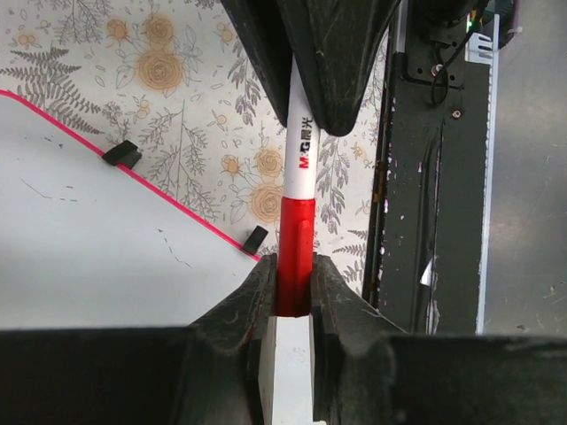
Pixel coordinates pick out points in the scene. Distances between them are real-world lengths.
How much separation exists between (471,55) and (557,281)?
287 millimetres

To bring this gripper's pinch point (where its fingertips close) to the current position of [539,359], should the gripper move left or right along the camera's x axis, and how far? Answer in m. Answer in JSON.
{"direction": "right", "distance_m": 0.016}

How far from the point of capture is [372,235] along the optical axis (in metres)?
0.407

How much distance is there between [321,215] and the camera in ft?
1.313

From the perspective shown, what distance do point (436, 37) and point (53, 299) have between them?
0.439 metres

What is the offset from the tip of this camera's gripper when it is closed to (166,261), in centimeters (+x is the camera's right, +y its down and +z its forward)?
(-9.9, 1.9, 15.8)

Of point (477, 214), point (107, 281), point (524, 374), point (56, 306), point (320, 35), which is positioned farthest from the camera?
point (477, 214)

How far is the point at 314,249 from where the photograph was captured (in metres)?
0.397

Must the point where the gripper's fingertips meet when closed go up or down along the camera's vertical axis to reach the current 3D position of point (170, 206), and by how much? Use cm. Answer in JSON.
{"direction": "up", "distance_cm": 2.5}

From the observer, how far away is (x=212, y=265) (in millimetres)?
328

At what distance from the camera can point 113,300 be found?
263mm

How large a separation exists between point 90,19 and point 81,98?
0.081 m

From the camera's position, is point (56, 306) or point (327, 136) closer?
point (56, 306)

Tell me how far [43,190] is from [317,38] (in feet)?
0.895

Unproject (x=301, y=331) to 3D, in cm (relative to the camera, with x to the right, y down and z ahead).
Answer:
(1.6, 10.4, 33.2)

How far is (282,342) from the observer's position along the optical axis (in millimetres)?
315

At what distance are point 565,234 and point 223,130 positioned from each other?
0.418 meters

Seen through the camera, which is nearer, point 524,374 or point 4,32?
point 524,374

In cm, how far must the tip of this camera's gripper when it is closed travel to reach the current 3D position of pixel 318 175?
26.3

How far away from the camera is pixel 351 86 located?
0.347 feet

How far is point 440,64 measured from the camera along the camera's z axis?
42.0 centimetres

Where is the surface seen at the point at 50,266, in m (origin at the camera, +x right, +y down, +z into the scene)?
(-0.153, 0.035, 0.256)

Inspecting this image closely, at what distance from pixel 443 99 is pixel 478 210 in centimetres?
13.3

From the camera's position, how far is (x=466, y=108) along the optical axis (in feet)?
1.409

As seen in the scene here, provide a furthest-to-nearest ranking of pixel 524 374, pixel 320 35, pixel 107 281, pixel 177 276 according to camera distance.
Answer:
1. pixel 177 276
2. pixel 107 281
3. pixel 320 35
4. pixel 524 374

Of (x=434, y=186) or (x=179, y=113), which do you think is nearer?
(x=179, y=113)

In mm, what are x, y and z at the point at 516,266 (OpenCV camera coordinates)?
(272, 63, 425)
